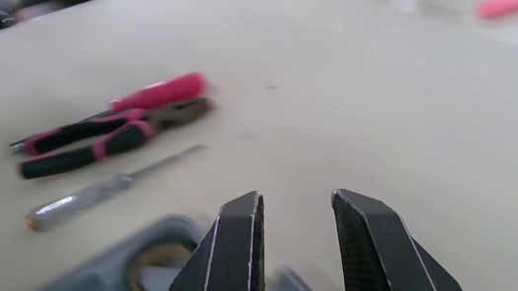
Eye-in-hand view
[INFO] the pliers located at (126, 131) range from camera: 315mm.
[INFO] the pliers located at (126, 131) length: 160mm.
